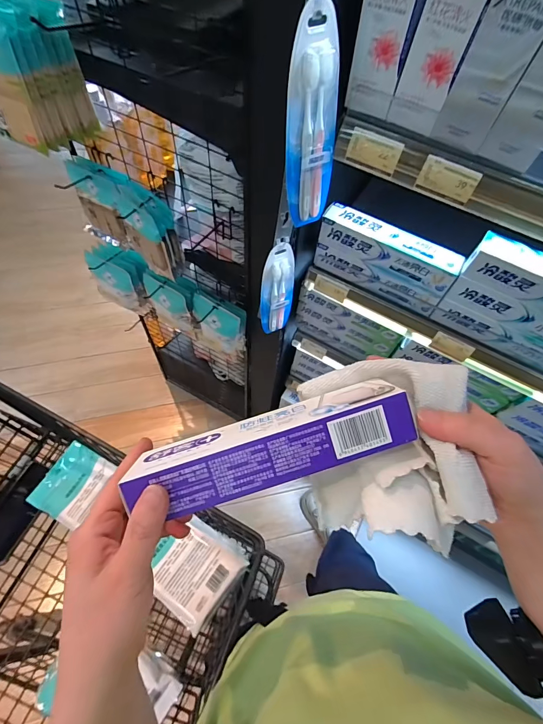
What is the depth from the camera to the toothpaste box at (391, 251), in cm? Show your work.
Opposite edges: (321, 224), (454, 279)
Real size parallel to the image plane: about 23.4 cm
Apparent size = sqrt((454 - 321)^2 + (279 - 224)^2) = 144 px
Focal length: about 350 px
Depth = focal length * real size / apparent size = 350 * 23.4 / 144 = 56.9 cm
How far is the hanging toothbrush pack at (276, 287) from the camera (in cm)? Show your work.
Opposite edges: (280, 241), (273, 332)
Real size parallel to the image plane: about 17.5 cm
Apparent size = sqrt((280 - 273)^2 + (332 - 241)^2) = 91 px
Depth = focal length * real size / apparent size = 350 * 17.5 / 91 = 67.3 cm
